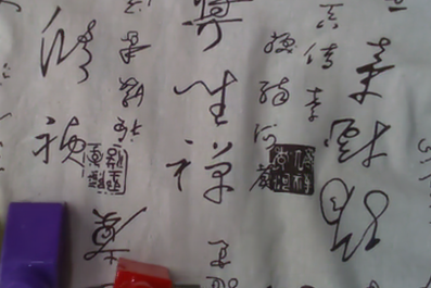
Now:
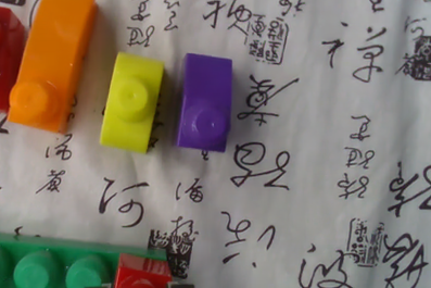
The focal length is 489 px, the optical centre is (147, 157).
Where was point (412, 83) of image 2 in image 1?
[271, 195]
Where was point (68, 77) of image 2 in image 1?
out of view
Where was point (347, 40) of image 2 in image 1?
[194, 159]
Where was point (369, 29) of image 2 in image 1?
[215, 145]
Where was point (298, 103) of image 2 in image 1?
[148, 235]
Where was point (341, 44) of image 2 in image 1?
[187, 163]
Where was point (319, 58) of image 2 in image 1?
[165, 182]
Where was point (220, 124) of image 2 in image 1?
out of view
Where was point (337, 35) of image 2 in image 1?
[182, 154]
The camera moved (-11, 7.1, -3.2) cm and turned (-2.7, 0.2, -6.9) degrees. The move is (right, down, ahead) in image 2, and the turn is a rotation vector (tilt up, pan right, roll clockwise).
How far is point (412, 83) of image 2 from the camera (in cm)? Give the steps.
In image 1: (271, 195)
Lens distortion: small
With the camera's turn undone = (271, 195) rotated by (2.7, -0.2, 6.9) degrees = (265, 186)
Parallax in x = 265 - 412 = -147 px
Pixels from centre = 265 - 147 = 118 px
Depth = (focal length × move right - pixels from centre × move ahead) / parallax = (489 × (-11) - 118 × (-3.2)) / (-147) = (-5379 - (-377.6)) / (-147) = -5001.4 / (-147) = 34.0 cm
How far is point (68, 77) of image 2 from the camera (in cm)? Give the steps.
In image 1: out of view, so can't triangulate
Estimated depth ≈ 30.1 cm
